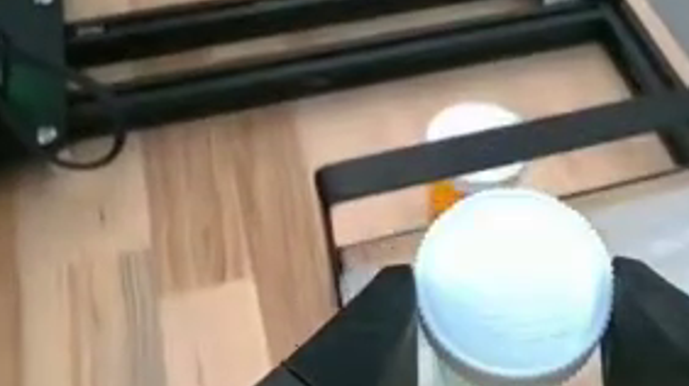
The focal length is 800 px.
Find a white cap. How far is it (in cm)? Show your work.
Location: (509, 257)
Opposite edges: (420, 300), (611, 279)
Size in the image = sqrt((611 - 420)**2 + (300 - 279)**2) = 192 px
Actual size ~ 2.4 cm
Depth = focal length * actual size / size in the image = 800 * 2.4 / 192 = 10.0 cm
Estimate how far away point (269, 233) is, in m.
0.381
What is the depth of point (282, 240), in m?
0.378
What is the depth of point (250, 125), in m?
0.423
